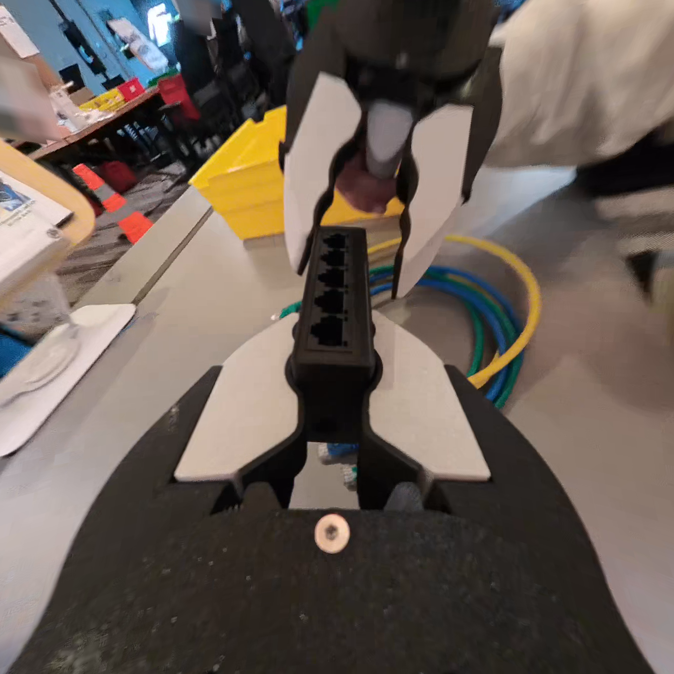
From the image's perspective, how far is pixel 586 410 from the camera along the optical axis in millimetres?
175

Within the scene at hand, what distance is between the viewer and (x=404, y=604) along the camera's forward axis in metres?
0.041

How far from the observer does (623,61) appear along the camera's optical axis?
0.187 meters

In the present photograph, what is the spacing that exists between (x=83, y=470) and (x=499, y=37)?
1.591 feet

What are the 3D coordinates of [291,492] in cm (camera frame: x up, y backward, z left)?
(-10.8, -19.6, 3.2)

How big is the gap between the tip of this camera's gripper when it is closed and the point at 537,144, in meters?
0.227

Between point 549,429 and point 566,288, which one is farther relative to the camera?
point 566,288

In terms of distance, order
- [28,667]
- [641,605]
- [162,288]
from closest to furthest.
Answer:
[28,667]
[641,605]
[162,288]

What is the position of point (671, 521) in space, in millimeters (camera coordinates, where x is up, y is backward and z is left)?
(-89, -137, -161)

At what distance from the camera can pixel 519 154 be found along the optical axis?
0.760 ft

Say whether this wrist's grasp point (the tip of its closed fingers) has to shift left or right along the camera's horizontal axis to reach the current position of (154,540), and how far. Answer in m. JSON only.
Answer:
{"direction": "left", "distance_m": 0.032}

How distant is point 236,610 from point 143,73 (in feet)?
23.750

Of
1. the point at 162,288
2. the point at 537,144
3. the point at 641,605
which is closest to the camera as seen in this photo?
the point at 641,605

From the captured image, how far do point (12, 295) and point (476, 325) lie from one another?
454 mm

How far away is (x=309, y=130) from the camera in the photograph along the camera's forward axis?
13.6 cm

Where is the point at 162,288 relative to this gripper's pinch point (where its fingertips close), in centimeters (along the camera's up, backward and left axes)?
(6.7, -30.1, 27.2)

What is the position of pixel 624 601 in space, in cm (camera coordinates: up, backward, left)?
(-11.9, -12.7, -12.9)

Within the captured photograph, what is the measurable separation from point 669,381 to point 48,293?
2.062 feet

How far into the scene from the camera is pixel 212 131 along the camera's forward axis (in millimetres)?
2478

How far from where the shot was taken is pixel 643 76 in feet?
0.624

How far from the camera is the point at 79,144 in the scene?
2014mm

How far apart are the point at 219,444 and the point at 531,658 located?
64 mm

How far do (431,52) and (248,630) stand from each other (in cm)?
20.2

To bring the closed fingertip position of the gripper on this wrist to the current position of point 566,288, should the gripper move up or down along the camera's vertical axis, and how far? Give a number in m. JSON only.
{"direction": "up", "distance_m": 0.029}

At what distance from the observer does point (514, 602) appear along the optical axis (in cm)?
4.2

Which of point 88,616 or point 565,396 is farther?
point 565,396

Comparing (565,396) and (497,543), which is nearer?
(497,543)
